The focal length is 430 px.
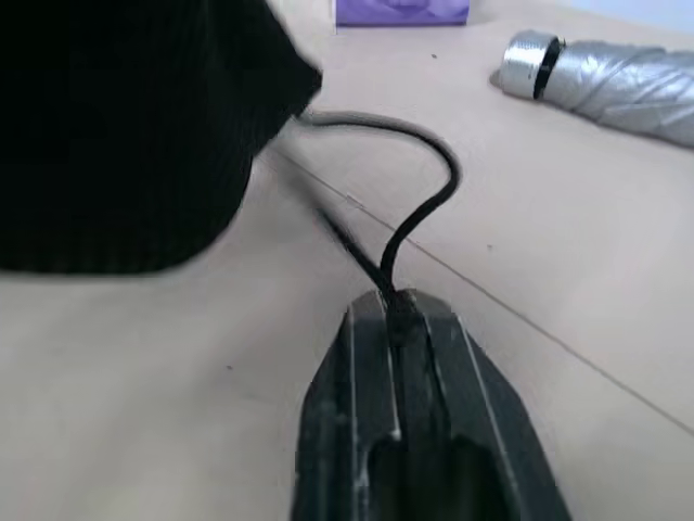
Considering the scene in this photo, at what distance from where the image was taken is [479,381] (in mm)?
63

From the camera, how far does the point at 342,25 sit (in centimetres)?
35.9

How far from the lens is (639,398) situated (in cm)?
11.9

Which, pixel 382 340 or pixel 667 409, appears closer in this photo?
pixel 382 340

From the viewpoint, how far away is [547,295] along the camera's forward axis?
147mm

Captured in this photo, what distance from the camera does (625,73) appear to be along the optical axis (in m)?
0.231

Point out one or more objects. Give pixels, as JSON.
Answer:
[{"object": "cord", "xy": [423, 211]}]

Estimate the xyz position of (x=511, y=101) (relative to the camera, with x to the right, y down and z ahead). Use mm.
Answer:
(105, -98, 263)

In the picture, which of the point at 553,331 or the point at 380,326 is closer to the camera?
the point at 380,326

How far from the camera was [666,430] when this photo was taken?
11.3 centimetres

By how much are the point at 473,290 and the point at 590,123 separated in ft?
0.550

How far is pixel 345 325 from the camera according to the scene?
0.252 feet

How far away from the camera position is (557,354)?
5.14 inches

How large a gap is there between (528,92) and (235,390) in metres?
0.251

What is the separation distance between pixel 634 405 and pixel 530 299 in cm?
4.2

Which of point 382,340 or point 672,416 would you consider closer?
point 382,340

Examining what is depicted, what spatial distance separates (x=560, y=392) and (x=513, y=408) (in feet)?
0.237

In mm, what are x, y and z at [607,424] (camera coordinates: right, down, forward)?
(72, 44, 114)
